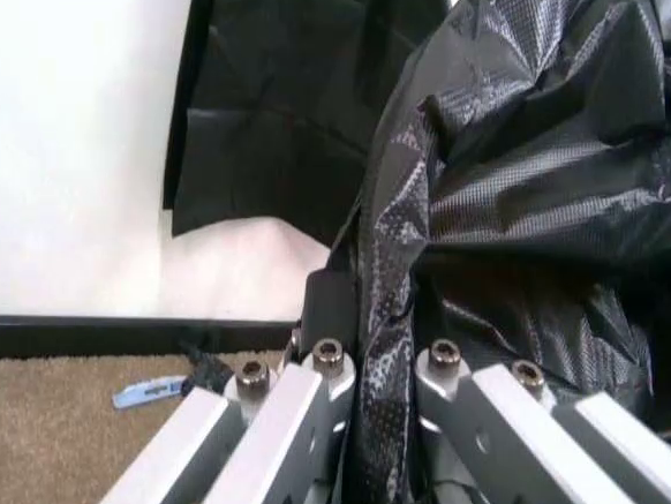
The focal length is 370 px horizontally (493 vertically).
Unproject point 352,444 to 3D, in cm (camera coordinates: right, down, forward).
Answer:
(0.4, 3.6, 9.2)

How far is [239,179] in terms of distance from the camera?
1.360 feet

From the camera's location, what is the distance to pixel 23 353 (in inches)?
17.54

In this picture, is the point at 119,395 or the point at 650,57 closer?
the point at 650,57

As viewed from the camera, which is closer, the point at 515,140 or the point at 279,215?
the point at 515,140

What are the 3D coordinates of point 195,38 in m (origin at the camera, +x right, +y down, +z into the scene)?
(-0.124, -0.142, 0.330)

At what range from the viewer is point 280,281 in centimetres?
55.6

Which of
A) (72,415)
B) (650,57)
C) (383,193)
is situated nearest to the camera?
(383,193)

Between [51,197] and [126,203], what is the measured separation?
0.224 ft

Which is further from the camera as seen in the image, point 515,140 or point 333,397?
point 515,140

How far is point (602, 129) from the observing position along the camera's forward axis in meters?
0.135

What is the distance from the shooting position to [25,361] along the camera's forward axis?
0.460m

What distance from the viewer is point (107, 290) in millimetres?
450

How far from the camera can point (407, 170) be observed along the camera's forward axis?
10.7 cm

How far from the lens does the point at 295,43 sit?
369mm

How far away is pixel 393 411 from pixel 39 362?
552mm

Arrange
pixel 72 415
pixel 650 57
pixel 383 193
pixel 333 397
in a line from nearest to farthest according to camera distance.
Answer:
pixel 333 397, pixel 383 193, pixel 650 57, pixel 72 415

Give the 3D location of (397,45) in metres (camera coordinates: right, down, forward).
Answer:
(0.067, -0.168, 0.410)

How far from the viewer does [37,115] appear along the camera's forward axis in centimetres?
34.0

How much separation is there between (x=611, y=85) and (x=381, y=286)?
10.4 cm

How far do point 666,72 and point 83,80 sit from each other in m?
0.415

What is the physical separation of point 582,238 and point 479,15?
70mm

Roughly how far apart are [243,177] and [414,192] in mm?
338
